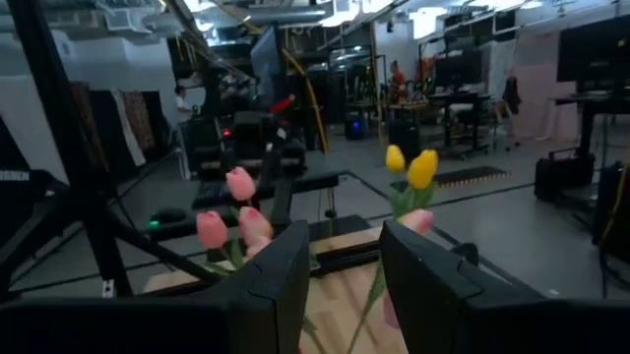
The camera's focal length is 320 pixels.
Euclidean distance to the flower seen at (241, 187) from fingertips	0.385m.
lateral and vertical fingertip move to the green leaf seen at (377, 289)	Right: 0.059m and down: 0.200m.
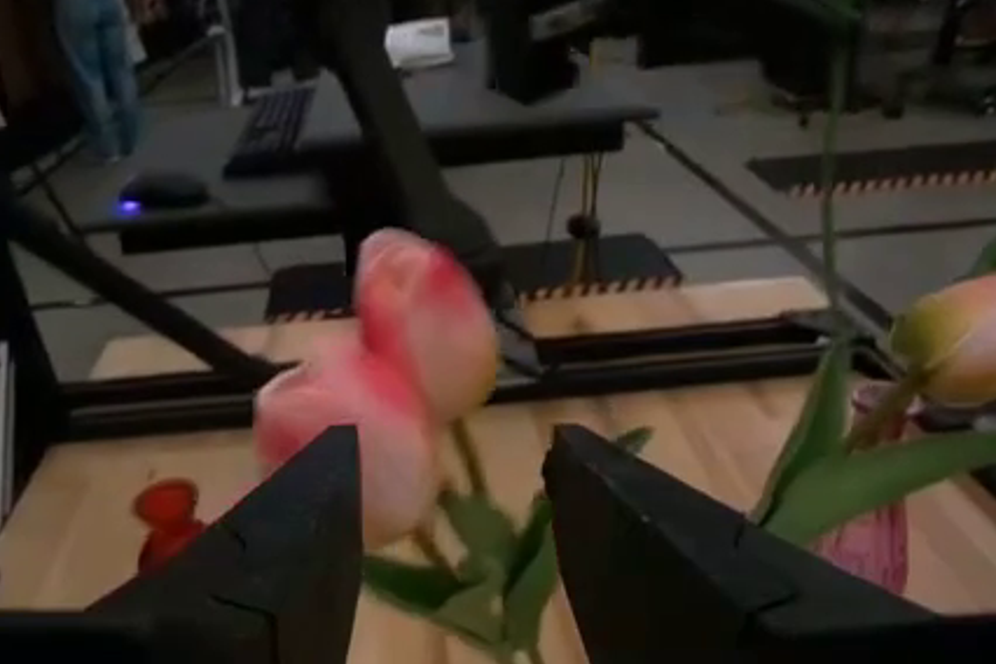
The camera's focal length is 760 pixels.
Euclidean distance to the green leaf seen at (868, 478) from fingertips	0.168m.
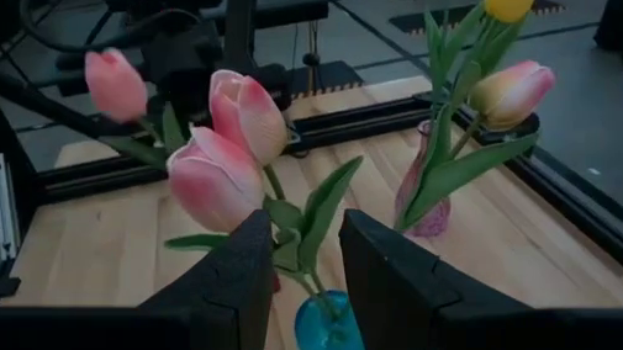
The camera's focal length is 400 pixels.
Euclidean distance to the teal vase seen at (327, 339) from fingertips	0.253m.
